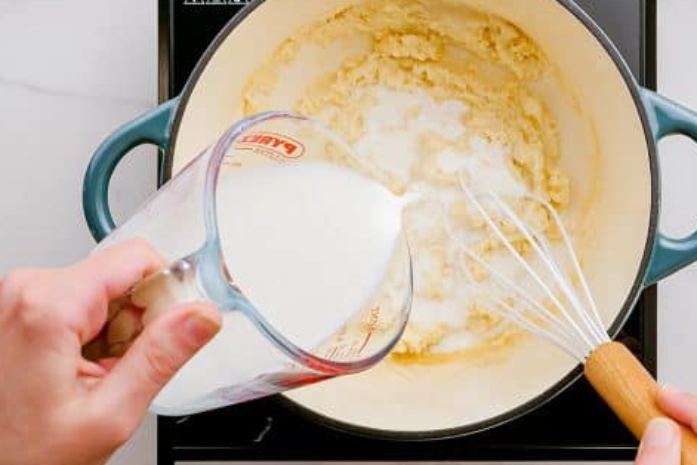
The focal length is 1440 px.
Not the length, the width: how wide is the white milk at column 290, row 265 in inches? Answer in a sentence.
The breadth of the white milk at column 290, row 265 is about 3.1 in.

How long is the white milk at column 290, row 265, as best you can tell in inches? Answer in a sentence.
A ruler laid along the white milk at column 290, row 265 would read about 5.3 in.

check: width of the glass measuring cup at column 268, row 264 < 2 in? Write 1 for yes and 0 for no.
0

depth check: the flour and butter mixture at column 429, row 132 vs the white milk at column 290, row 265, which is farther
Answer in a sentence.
Of the pair the flour and butter mixture at column 429, row 132 and the white milk at column 290, row 265, the one farther out is the flour and butter mixture.

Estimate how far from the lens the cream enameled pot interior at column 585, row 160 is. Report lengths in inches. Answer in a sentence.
Measured from the camera, the cream enameled pot interior at column 585, row 160 is 30.4 in away.

